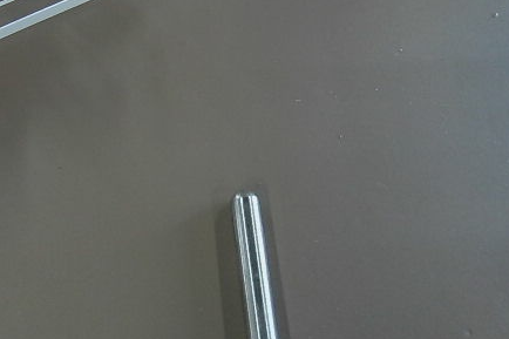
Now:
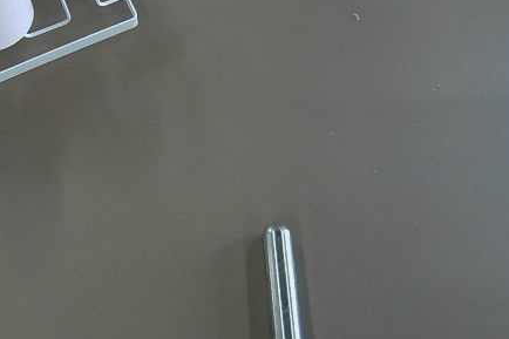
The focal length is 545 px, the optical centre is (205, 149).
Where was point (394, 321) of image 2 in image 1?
[363, 282]
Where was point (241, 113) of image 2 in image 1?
[205, 82]
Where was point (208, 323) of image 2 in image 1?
[178, 292]
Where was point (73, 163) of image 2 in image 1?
[35, 138]
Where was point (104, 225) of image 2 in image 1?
[70, 199]
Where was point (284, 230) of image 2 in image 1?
[252, 196]
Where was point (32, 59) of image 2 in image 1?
out of view
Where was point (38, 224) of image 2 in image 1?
[1, 201]
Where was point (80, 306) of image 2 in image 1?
[48, 282]
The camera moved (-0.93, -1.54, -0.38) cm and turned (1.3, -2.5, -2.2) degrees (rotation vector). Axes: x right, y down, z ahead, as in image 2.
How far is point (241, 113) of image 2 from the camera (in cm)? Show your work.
Match in image 1: (205, 82)
Lens distortion: small
Without the rotation = (205, 82) rotated by (-1.3, 2.5, 2.2) degrees = (231, 95)
Disparity in y = 95 - 113 = -18 px
Pixels from centre = 95 - 149 = -54 px
Depth = (focal length * move down - pixels from centre * move ahead) / disparity = (545 * (-1.54) - (-54) * (-0.38)) / (-18) = (-839.3 - 20.52) / (-18) = -859.82 / (-18) = 47.8 cm
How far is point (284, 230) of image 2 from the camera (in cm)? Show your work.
Match in image 1: (252, 196)
Lens distortion: small
Without the rotation = (252, 196) rotated by (-1.3, 2.5, 2.2) degrees = (274, 211)
Disparity in y = 211 - 230 = -19 px
Pixels from centre = 211 - 149 = 62 px
Depth = (focal length * move down - pixels from centre * move ahead) / disparity = (545 * (-1.54) - 62 * (-0.38)) / (-19) = (-839.3 - (-23.56)) / (-19) = -815.74 / (-19) = 42.9 cm
